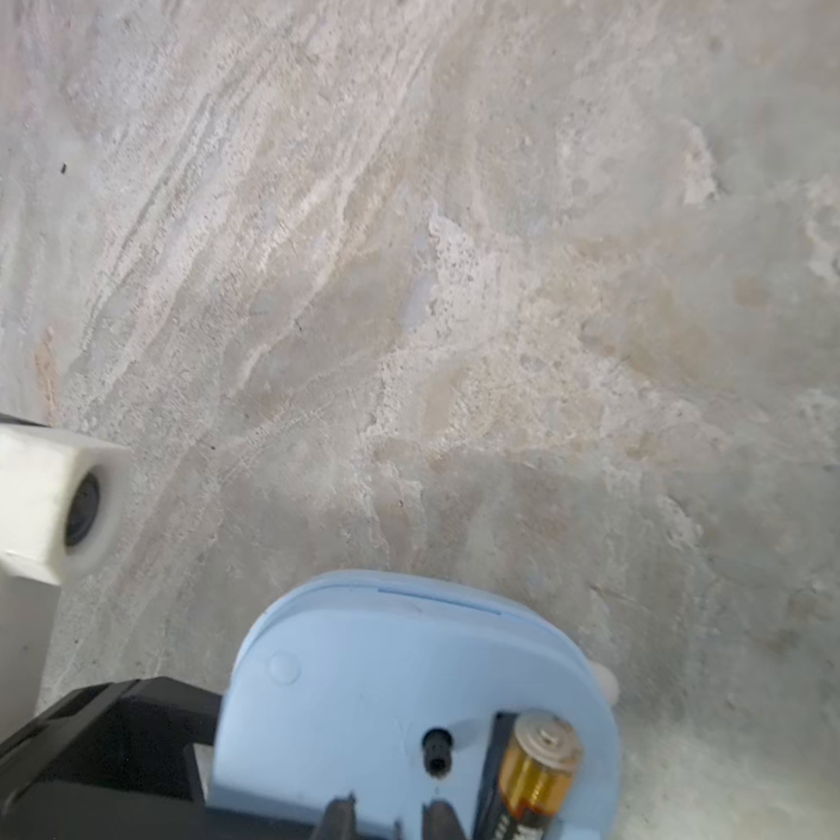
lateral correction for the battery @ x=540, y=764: Right.
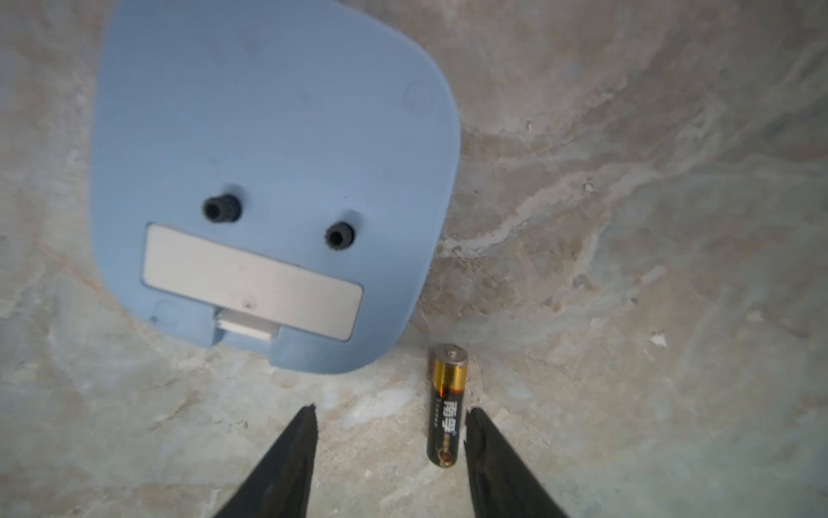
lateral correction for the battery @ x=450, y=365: Right.
